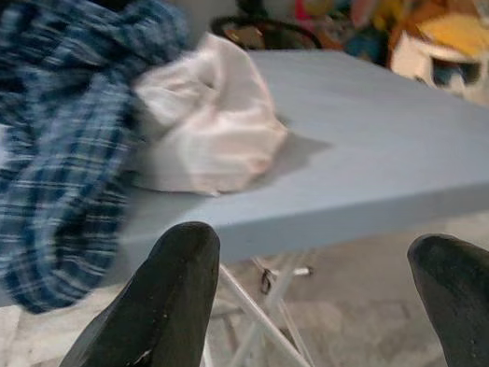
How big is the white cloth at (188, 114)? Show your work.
Real size ≈ 13.4 cm
Edges: (140, 115), (273, 113)
Apparent size = sqrt((273 - 140)^2 + (115 - 113)^2) = 133 px
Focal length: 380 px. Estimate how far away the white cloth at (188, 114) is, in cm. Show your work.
Distance = focal length * real size / apparent size = 380 * 13.4 / 133 = 38.3 cm
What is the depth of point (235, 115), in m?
0.381
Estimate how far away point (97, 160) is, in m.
0.290
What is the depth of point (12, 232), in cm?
25.6
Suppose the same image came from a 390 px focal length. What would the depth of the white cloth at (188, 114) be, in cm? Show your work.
Distance = focal length * real size / apparent size = 390 * 13.4 / 133 = 39.3 cm
